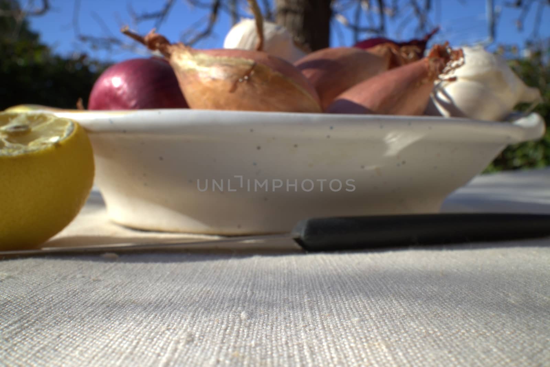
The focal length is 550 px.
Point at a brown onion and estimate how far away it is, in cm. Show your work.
Position in the image: (235, 78)
Endpoints: (122, 30), (319, 101)
Span in the image = sqrt((319 - 122)^2 + (101 - 30)^2) = 209 px
True span: about 9.8 cm
Depth = focal length * true span / span in the image = 550 * 9.8 / 209 = 25.8 cm
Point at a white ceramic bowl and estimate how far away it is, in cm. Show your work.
Position in the image: (280, 159)
Endpoints: (98, 172), (540, 136)
Span in the image = sqrt((540 - 98)^2 + (172 - 136)^2) = 443 px
True span: about 21.3 cm
Depth = focal length * true span / span in the image = 550 * 21.3 / 443 = 26.4 cm
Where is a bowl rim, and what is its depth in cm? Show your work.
Position in the image: (306, 120)
Endpoints: (52, 112), (544, 128)
Span in the image = sqrt((544 - 52)^2 + (128 - 112)^2) = 492 px
True span: about 22.0 cm
Depth = focal length * true span / span in the image = 550 * 22.0 / 492 = 24.6 cm
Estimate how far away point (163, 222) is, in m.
0.28
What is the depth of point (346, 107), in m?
0.28
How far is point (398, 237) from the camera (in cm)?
23.9
